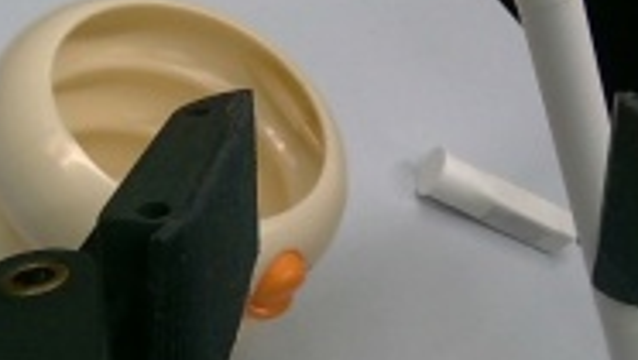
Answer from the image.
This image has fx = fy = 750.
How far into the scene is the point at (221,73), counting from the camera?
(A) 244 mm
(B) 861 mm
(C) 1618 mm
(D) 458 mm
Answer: A
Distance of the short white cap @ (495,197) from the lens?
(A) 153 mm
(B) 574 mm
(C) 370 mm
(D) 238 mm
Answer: C
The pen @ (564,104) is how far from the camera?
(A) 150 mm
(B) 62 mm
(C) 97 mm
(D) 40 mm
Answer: A
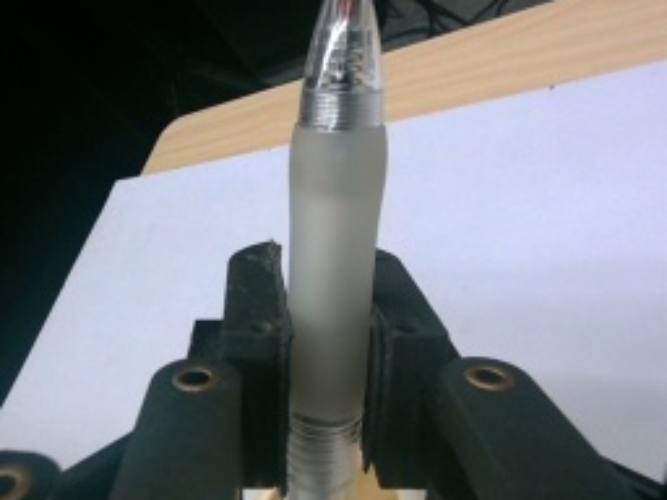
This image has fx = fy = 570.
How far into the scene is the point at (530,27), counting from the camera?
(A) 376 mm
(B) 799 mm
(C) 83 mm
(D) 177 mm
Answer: A
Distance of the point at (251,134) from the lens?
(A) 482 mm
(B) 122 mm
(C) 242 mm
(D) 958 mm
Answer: A
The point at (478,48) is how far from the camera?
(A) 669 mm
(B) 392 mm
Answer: B
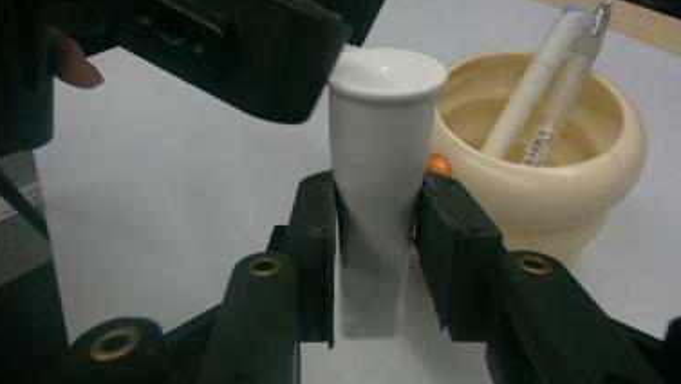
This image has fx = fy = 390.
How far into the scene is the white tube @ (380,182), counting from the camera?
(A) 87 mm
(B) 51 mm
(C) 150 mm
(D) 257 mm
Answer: A
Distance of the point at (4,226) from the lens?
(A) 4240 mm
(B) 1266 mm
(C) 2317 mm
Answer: B
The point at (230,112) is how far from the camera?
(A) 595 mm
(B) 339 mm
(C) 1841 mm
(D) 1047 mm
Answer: B
